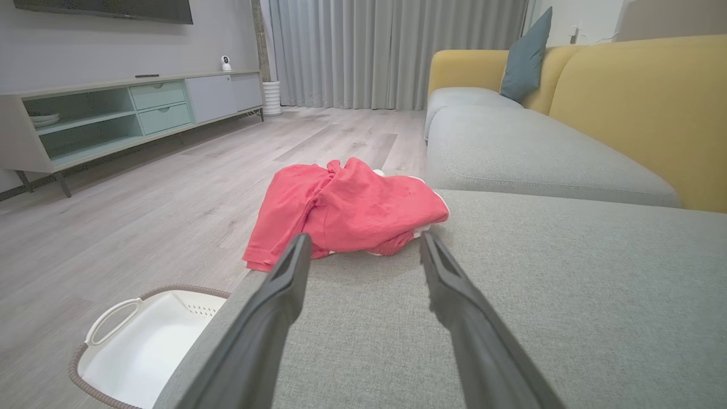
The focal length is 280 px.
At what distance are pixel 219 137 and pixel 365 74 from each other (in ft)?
6.940

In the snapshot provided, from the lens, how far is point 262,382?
0.062m

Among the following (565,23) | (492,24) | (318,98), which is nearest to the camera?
(565,23)

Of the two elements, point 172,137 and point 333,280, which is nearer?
point 333,280

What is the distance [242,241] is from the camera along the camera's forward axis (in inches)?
40.33

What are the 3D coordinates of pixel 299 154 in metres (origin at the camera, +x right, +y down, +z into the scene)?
(-0.452, -0.437, 1.943)

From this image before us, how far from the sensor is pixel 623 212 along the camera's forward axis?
1.359 feet

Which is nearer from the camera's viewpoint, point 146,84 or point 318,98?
point 146,84

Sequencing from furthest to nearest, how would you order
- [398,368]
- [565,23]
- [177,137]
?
[177,137] → [565,23] → [398,368]

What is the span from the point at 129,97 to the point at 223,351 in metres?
2.185

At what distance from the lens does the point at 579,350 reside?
0.721ft

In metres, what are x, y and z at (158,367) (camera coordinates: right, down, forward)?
(-0.403, 0.296, 0.525)

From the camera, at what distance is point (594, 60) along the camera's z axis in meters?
1.103

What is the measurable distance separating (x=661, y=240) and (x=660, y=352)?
0.670 feet

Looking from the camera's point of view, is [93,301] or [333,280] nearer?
[333,280]

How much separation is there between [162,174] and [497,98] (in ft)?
7.187

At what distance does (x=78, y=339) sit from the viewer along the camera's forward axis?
2.134 ft

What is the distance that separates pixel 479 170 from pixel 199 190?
1360 mm

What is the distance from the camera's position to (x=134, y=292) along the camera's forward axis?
0.797 metres

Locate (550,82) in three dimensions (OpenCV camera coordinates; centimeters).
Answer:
(102.1, -73.5, 147.9)

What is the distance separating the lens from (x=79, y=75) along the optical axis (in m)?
1.600

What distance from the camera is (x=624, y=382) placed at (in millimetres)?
197

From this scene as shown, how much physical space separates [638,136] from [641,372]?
93.1 centimetres
